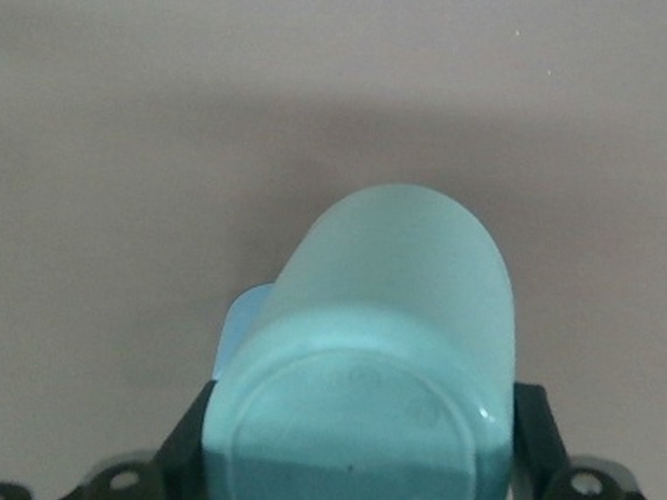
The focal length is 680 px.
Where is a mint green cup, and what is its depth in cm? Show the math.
Pixel: (359, 424)
Edge pixels: (218, 381), (510, 388)
Size in pixels = √((510 - 218)² + (388 - 381)²) = 292 px
Actual size ≈ 5.3 cm
Depth = focal length × actual size / size in pixels = 680 × 5.3 / 292 = 12.3 cm
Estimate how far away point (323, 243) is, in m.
0.16
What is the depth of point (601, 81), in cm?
42.7
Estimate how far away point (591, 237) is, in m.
0.46
